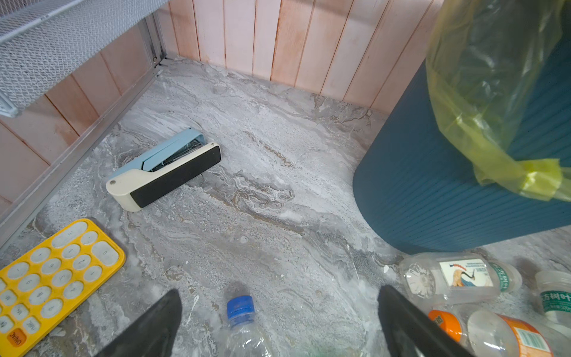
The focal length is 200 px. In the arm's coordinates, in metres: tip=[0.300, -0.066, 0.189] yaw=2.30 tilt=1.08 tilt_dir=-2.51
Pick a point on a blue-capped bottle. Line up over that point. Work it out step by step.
Blue-capped bottle: at (239, 309)
Where the gripper would land: (253, 319)
Gap right in the picture ≈ -0.017 m
Gap up in the picture ≈ 0.008 m
Picture right, in the arm's axes = (cos(yaw), sin(yaw)) = (cos(2.30), sin(2.30)) = (-0.666, 0.746)
Picture up, in the arm's axes = (-sin(yaw), cos(yaw)) = (-0.746, -0.666)
Move = gap right * picture right + gap up * picture up = -0.017 * (-0.666, 0.746) + 0.008 * (-0.746, -0.666) = (0.005, -0.018) m
Target = tip + move = (0.300, -0.066) + (0.005, -0.018) = (0.305, -0.084) m
Distance to move = sqrt(0.005^2 + (-0.018)^2) = 0.019 m
Lined up before moving (within 0.02 m)? 0.019 < 0.02, so yes
